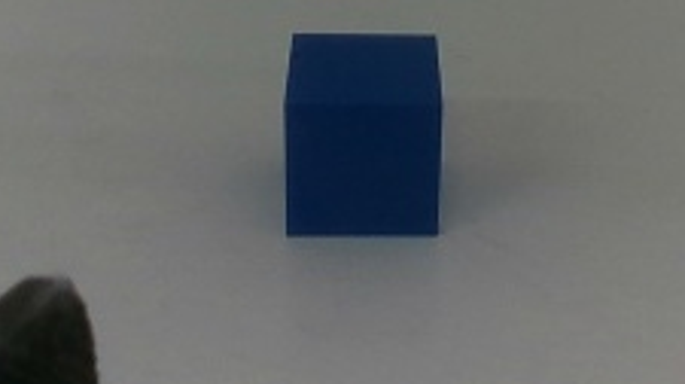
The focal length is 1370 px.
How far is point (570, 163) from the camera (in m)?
0.508
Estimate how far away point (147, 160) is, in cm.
49.8
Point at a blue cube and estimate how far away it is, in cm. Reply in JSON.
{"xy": [360, 132], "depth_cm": 43.5}
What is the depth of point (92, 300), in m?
0.420
